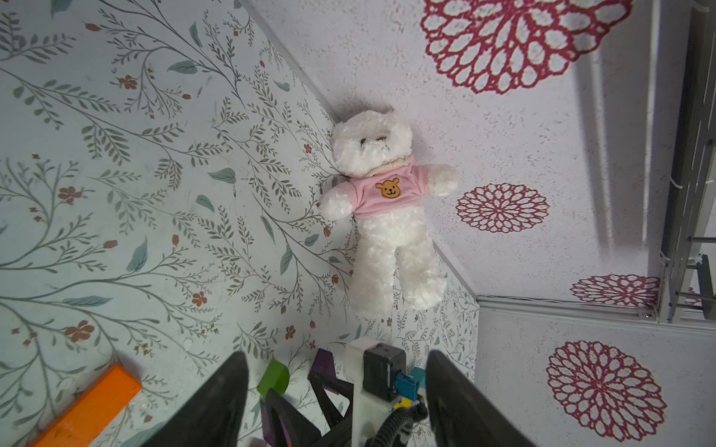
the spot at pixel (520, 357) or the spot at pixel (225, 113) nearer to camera the spot at pixel (225, 113)
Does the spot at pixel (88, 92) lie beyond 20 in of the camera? no
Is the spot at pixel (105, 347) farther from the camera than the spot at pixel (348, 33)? no
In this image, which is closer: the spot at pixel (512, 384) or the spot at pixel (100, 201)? the spot at pixel (100, 201)
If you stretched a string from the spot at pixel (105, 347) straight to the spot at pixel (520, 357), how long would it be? approx. 38.4 in
